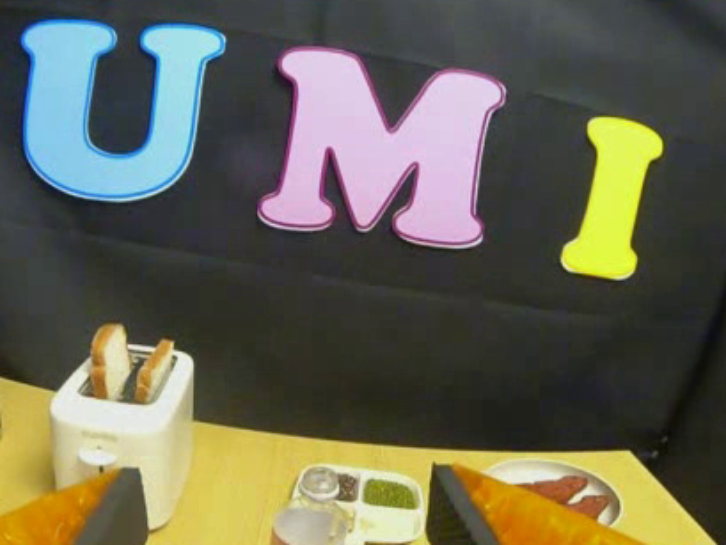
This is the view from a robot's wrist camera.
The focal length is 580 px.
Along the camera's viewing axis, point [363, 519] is 60.8 centimeters out.
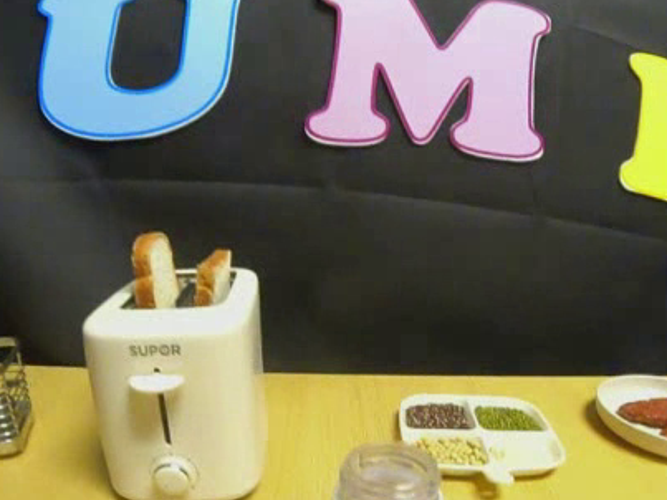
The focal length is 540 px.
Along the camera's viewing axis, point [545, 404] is 57.7 centimeters out.
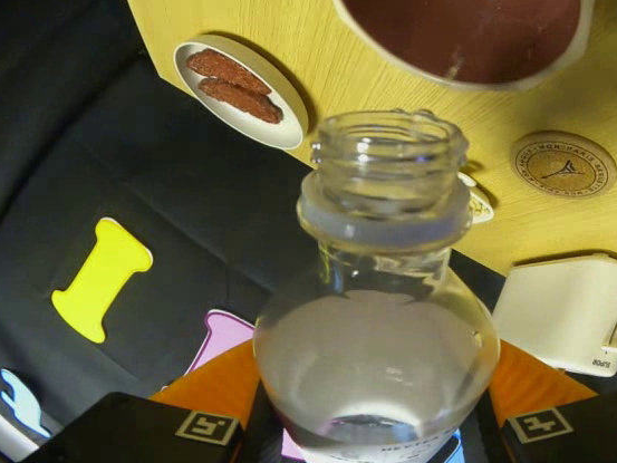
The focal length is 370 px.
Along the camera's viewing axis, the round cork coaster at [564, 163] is 24.3 centimeters out.
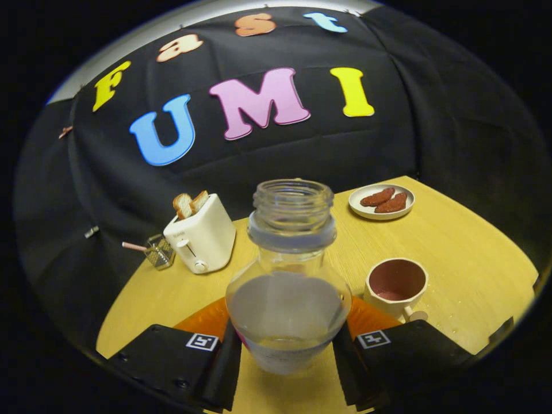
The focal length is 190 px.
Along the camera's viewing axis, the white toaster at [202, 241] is 39.5 centimeters out.
